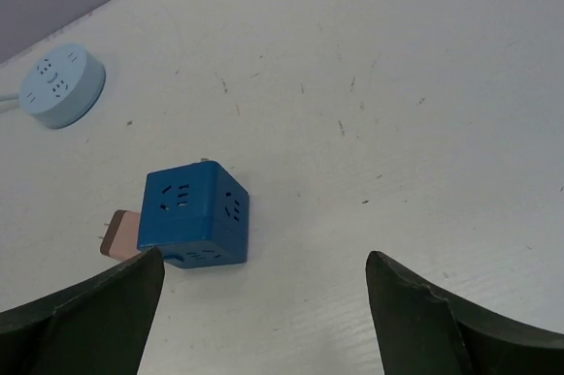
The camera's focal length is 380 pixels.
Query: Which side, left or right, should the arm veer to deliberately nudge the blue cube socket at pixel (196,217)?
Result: left
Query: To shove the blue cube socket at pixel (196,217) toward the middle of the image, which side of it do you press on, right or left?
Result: left
